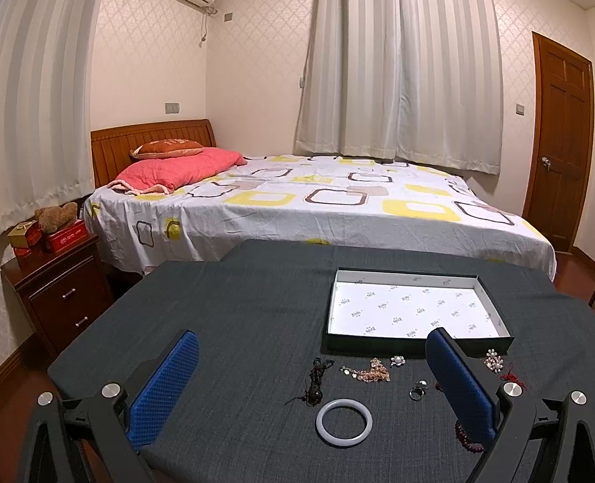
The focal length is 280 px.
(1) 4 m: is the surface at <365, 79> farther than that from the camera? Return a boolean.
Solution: false
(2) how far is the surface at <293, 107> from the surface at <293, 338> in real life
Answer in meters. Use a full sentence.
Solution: The segment joining the surface at <293, 338> and the surface at <293, 107> has a length of 2.086 m.
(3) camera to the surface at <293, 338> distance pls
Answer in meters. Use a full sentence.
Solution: Looking through the camera, the surface at <293, 338> is about 0.433 m away.
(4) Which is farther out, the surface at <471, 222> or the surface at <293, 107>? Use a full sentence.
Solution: Of the surface at <471, 222> and the surface at <293, 107>, the camera is farther from the surface at <293, 107>.
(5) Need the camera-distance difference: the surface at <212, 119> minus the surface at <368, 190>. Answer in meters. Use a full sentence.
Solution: The difference in camera distance, the surface at <212, 119> minus the surface at <368, 190>, is 1.179 m.
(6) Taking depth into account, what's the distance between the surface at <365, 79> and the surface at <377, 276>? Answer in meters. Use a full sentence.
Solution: The 3D distance between the surface at <365, 79> and the surface at <377, 276> comes to 1.805 m.
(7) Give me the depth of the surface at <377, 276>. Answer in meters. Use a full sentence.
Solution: The surface at <377, 276> lies at roughly 0.566 m from the camera.
